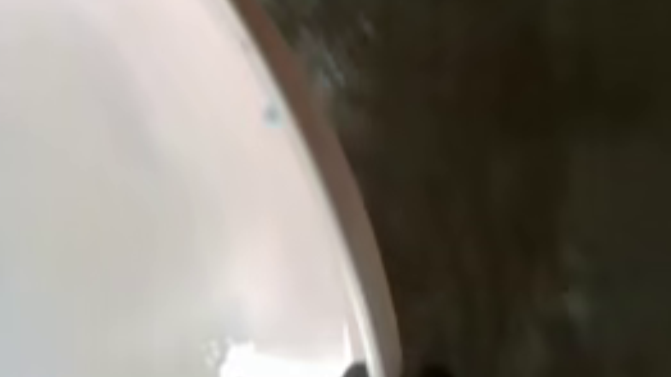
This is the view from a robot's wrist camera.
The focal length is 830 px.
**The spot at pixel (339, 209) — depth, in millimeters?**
124

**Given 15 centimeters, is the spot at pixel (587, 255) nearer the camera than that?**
no

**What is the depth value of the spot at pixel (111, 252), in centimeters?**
13.9

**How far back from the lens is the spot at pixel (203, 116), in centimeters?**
12.9

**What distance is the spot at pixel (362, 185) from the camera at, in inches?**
11.9

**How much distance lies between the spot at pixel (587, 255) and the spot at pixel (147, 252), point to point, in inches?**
7.1

